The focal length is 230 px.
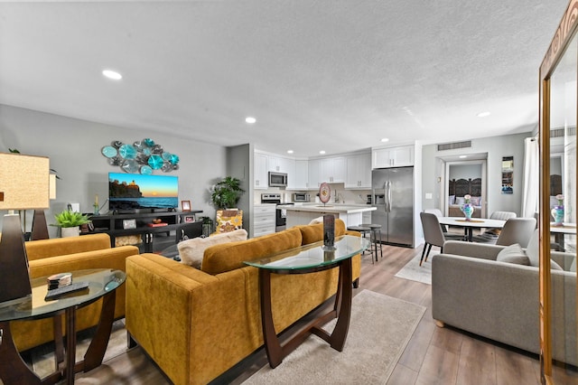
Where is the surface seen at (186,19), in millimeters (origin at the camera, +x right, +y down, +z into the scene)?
(-693, -1170, 1526)

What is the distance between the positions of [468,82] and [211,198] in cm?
498

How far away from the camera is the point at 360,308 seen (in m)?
2.32

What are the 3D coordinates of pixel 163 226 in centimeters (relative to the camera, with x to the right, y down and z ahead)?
(-234, 63, 420)

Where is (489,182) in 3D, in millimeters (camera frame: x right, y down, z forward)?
(4117, -213, 4625)

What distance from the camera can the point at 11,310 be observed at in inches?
43.5

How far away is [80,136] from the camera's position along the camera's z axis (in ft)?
12.0

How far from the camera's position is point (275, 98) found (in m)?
2.77

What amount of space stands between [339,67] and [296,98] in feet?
2.52

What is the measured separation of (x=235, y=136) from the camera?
15.4ft

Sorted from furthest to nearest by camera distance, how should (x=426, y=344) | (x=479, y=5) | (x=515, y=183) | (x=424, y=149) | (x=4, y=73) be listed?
(x=424, y=149) → (x=515, y=183) → (x=4, y=73) → (x=426, y=344) → (x=479, y=5)

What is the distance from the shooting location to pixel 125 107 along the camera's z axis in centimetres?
310

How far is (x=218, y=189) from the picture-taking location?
5.45 meters

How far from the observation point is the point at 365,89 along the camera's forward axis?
2.53 meters

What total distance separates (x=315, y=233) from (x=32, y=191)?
1.97 m

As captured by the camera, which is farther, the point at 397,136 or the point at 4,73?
the point at 397,136

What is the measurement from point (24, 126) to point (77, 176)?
88 cm

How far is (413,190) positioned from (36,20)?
5695 millimetres

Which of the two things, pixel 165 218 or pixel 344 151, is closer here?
pixel 165 218

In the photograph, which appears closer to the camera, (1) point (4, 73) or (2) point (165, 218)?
(1) point (4, 73)

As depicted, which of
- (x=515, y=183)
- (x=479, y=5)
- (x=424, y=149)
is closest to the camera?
(x=479, y=5)

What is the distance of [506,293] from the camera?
5.56ft

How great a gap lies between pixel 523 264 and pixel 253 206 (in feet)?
15.2
